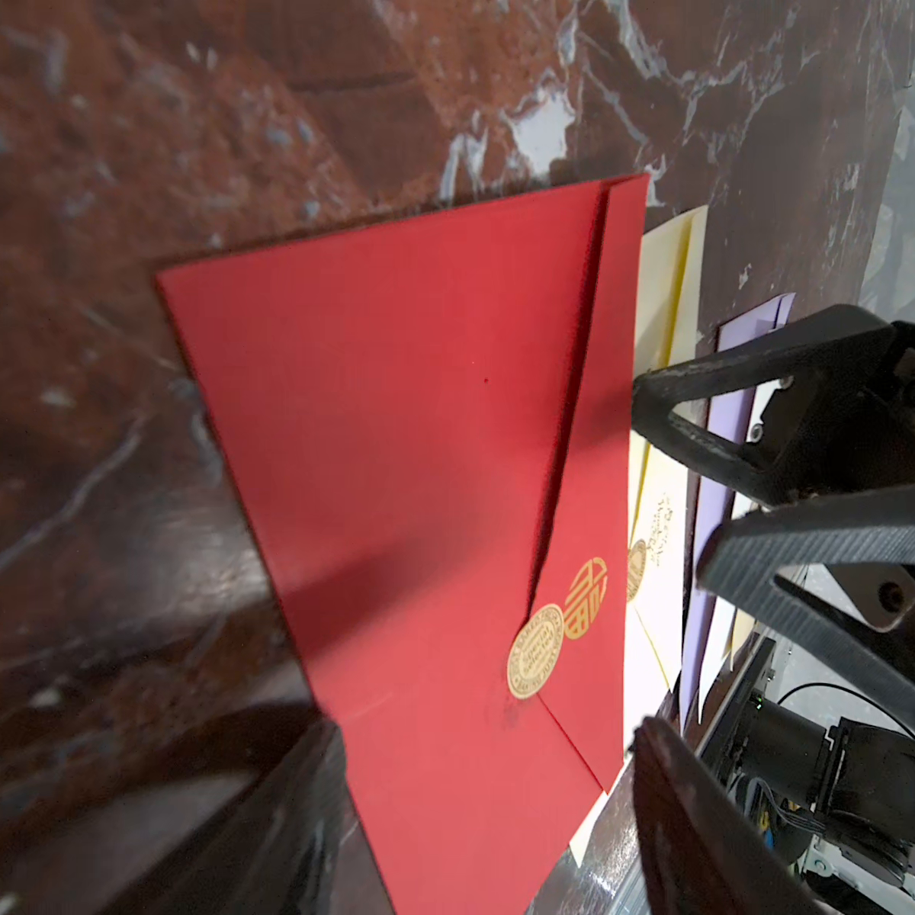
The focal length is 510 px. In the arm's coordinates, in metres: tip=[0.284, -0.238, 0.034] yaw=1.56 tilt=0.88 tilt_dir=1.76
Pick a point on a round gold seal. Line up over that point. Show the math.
Round gold seal: at (640, 547)
Where the gripper would land: (406, 686)
Gap right in the picture ~ 0.116 m
Gap up in the picture ~ -0.016 m (measured parallel to the ground, though from here the point appears above the landing spot)
Picture right, in the arm's axes = (cos(yaw), sin(yaw)) = (cos(1.56), sin(1.56)) = (0.011, 1.000)
Picture up, in the arm's axes = (-sin(yaw), cos(yaw)) = (-1.000, 0.011)
Move = gap right * picture right + gap up * picture up = 0.116 * (0.011, 1.000) + (-0.016) * (-1.000, 0.011) = (0.017, 0.116) m
Goal = tip + move = (0.284, -0.238) + (0.017, 0.116) = (0.301, -0.122) m
Distance to move = sqrt(0.017**2 + 0.116**2) = 0.117 m
Lined up before moving (within 0.02 m)? 0.117 >= 0.02, so no
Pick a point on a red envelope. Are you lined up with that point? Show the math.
Red envelope: at (412, 360)
Where the gripper would land: (406, 686)
Gap right in the picture ~ 0.004 m
Gap up in the picture ~ 0.064 m
Picture right, in the arm's axes = (cos(yaw), sin(yaw)) = (cos(1.56), sin(1.56)) = (0.011, 1.000)
Picture up, in the arm's axes = (-sin(yaw), cos(yaw)) = (-1.000, 0.011)
Move = gap right * picture right + gap up * picture up = 0.004 * (0.011, 1.000) + 0.064 * (-1.000, 0.011) = (-0.064, 0.005) m
Goal = tip + move = (0.284, -0.238) + (-0.064, 0.005) = (0.220, -0.233) m
Distance to move = sqrt((-0.064)**2 + 0.005**2) = 0.064 m
Lined up (within 0.02 m)? 0.064 >= 0.02, so no
